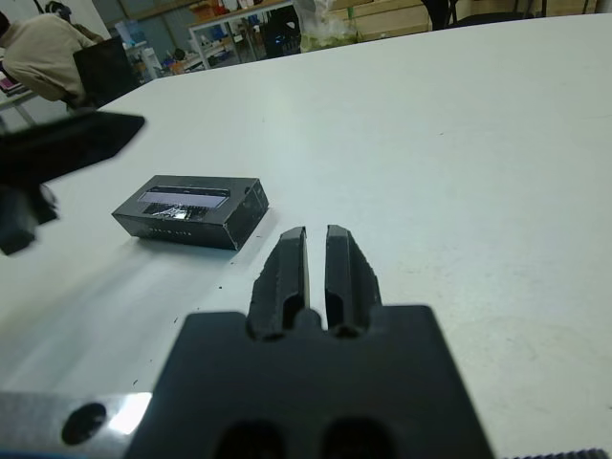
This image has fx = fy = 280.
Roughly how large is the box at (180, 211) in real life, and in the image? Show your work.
Actual size ≈ 12.5 cm
Endpoints: (115, 210), (263, 214)
Size in the image = sqrt((263 - 115)^2 + (214 - 210)^2) = 148 px
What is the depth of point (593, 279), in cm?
12.8
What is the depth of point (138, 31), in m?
3.230
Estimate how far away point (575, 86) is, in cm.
25.7
